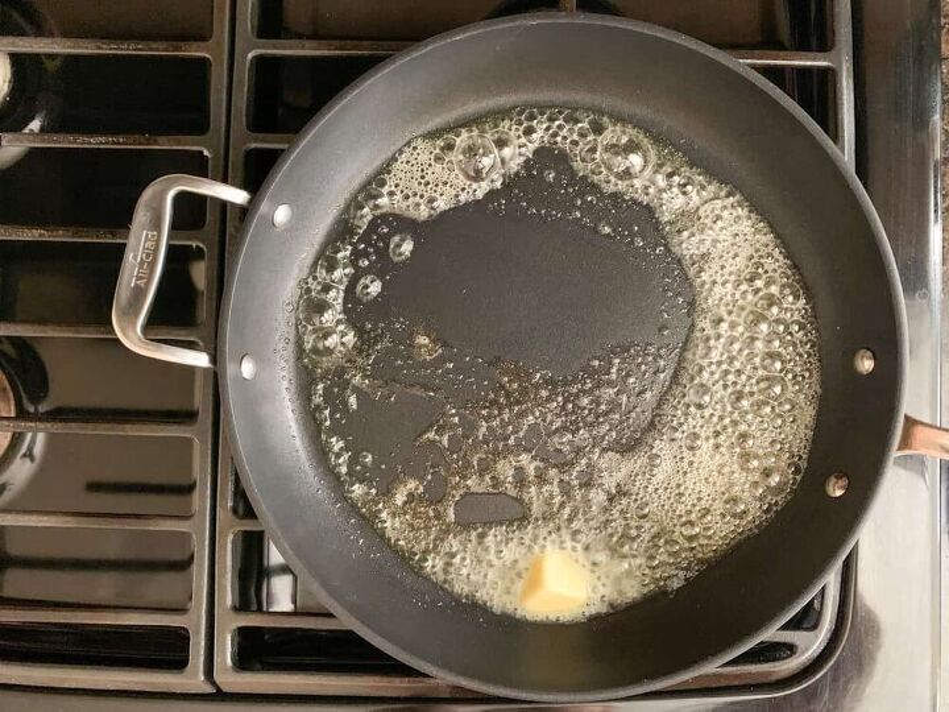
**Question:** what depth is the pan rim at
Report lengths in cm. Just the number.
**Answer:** 58.9

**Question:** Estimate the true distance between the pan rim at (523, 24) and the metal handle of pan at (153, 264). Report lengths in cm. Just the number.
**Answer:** 20.2

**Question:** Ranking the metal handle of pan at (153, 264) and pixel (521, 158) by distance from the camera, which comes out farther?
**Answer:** pixel (521, 158)

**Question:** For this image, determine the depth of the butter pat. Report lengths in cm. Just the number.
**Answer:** 64.1

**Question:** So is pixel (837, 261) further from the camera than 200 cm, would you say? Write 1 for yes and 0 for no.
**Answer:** 0

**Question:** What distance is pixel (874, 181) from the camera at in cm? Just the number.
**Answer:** 61.1

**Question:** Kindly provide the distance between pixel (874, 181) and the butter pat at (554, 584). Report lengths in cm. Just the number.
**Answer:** 25.2

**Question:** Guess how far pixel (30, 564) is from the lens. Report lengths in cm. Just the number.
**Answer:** 63.3

